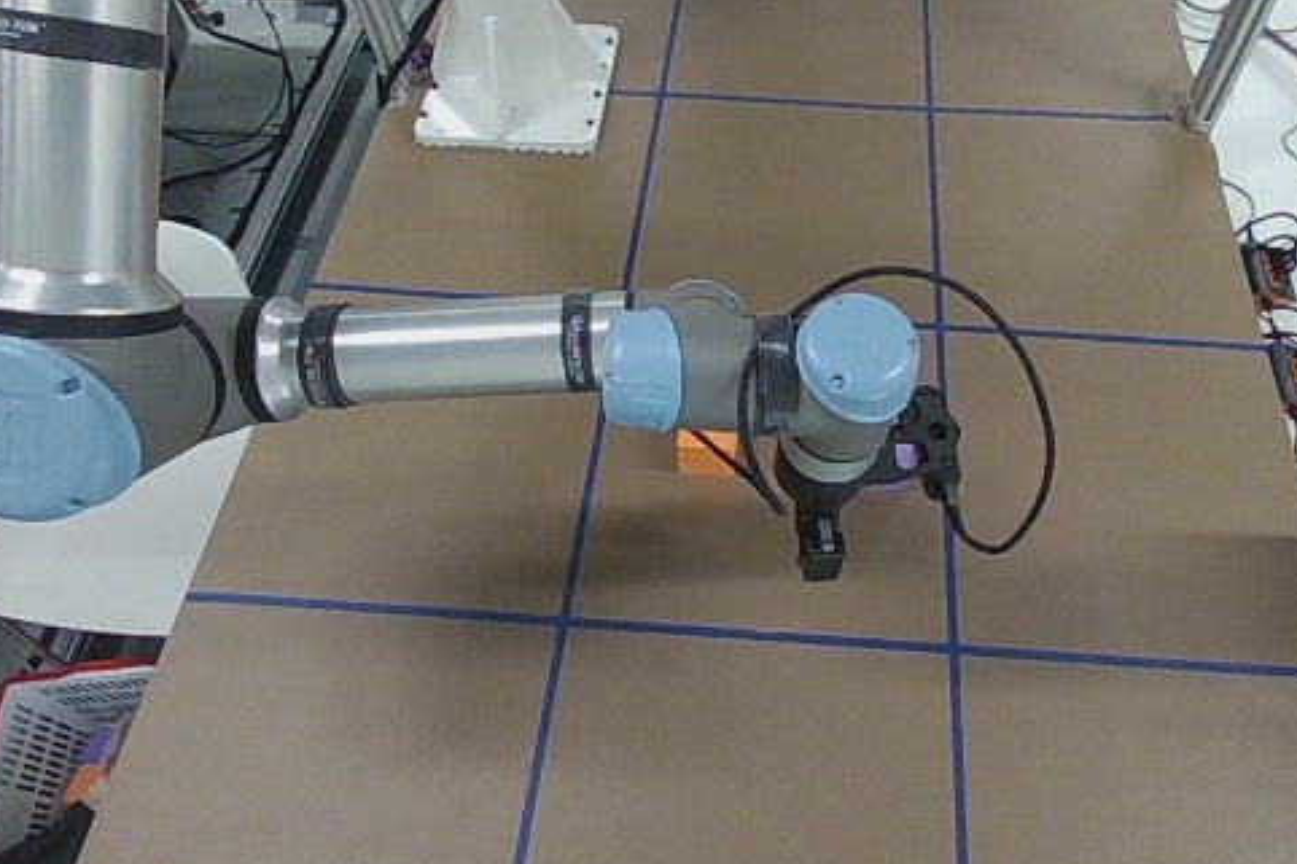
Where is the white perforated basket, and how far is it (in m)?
(41, 722), 1.642 m
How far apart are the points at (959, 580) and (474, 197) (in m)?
0.810
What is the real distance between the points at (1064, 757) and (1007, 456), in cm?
32.2
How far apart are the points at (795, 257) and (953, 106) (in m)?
0.374
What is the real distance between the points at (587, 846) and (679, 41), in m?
1.131
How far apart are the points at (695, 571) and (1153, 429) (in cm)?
55.2
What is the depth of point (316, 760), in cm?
93.9
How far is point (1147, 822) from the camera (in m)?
0.911
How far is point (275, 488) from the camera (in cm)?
110.1
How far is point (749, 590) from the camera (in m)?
1.035
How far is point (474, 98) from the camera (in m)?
1.445
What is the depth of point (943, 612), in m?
1.026
